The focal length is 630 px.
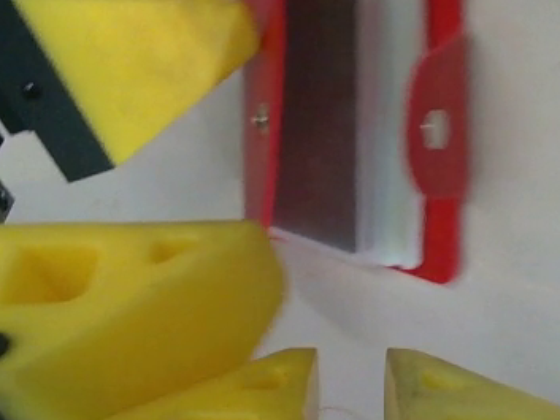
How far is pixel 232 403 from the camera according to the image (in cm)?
7.6

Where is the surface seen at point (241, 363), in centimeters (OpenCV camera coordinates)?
(-0.5, 2.2, 9.2)

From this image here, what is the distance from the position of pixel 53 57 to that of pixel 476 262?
0.135 m

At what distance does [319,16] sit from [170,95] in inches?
2.21

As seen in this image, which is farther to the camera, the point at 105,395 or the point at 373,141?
the point at 373,141

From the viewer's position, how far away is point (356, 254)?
0.207 metres

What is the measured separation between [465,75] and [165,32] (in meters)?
0.085

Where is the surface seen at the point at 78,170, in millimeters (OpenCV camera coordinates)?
(-62, -13, 198)

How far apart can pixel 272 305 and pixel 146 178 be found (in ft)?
0.710

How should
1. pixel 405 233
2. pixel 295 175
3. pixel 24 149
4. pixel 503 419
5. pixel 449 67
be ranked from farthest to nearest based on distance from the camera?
1. pixel 24 149
2. pixel 295 175
3. pixel 405 233
4. pixel 449 67
5. pixel 503 419

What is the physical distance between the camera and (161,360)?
8.2cm

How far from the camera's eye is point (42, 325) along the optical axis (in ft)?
0.244

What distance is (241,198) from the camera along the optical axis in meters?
0.247

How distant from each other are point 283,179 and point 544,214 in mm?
95

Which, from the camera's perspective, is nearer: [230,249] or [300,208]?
[230,249]

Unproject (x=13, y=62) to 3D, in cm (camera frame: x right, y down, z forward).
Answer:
(-7.4, -4.1, 17.8)

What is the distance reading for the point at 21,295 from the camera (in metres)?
0.082

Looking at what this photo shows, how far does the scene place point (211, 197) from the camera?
26.8cm

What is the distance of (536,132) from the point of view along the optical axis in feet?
0.529

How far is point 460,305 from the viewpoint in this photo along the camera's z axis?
0.191 metres

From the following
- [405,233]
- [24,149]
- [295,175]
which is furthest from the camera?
[24,149]

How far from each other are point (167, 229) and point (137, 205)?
0.229 meters
